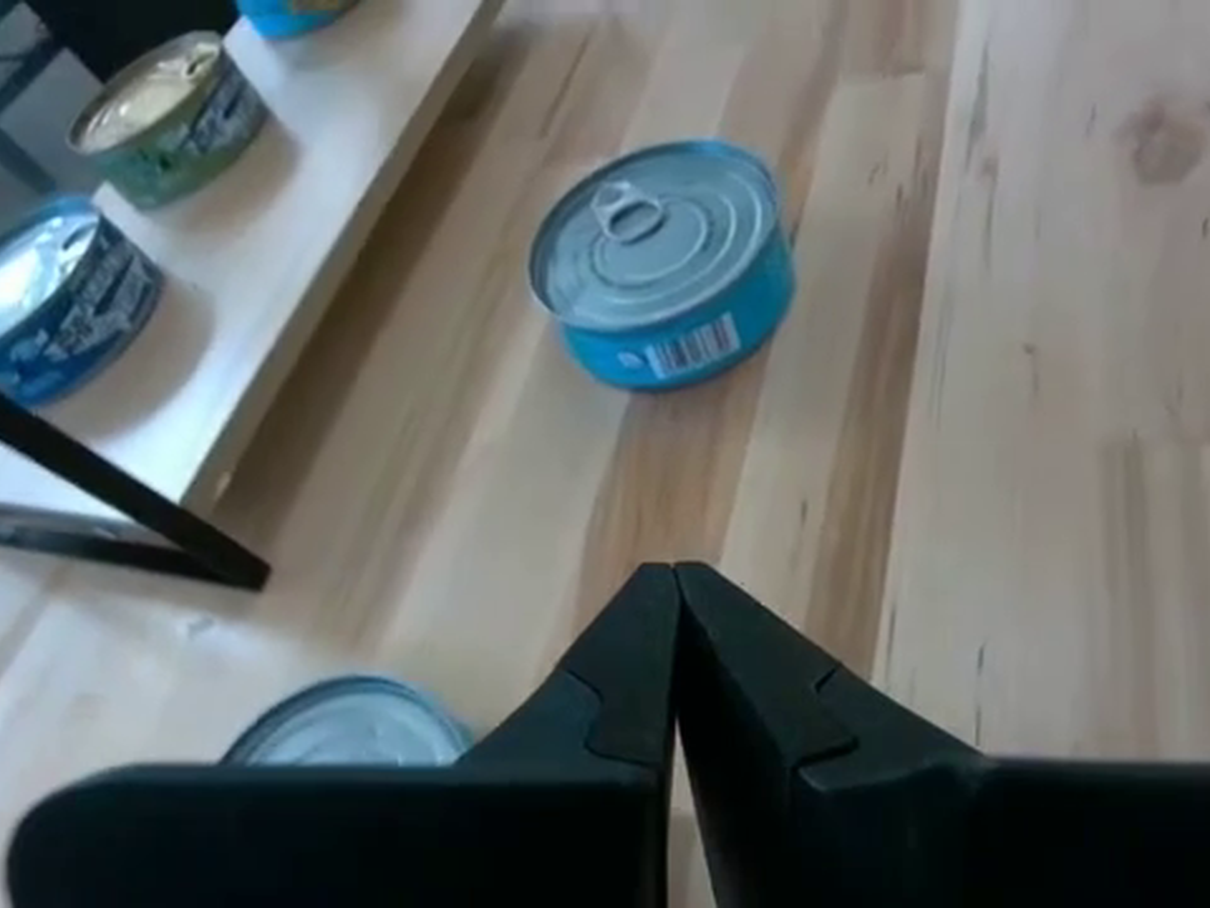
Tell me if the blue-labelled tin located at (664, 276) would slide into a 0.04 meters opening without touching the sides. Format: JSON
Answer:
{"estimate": false}
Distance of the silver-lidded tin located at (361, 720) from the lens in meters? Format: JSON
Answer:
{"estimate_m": 0.203}
